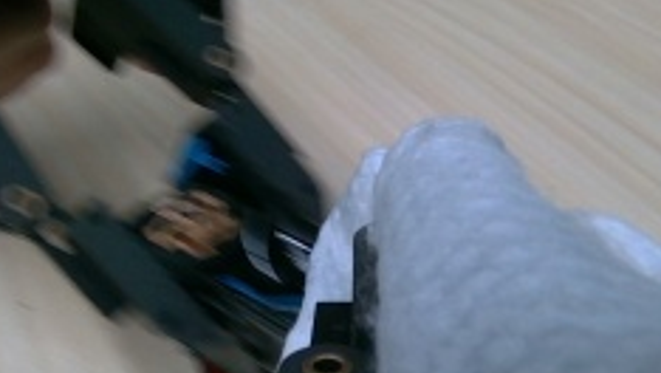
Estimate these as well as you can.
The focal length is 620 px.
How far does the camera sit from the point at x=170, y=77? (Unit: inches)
It's roughly 5.9 inches from the lens.

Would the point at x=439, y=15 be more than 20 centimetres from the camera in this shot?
Yes

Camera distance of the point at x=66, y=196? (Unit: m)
Its depth is about 0.227 metres.

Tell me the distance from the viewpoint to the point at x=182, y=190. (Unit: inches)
5.5 inches.

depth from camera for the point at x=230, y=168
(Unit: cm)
Approximately 14.2 centimetres.

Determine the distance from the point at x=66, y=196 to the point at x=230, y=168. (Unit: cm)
About 11.2 centimetres apart.

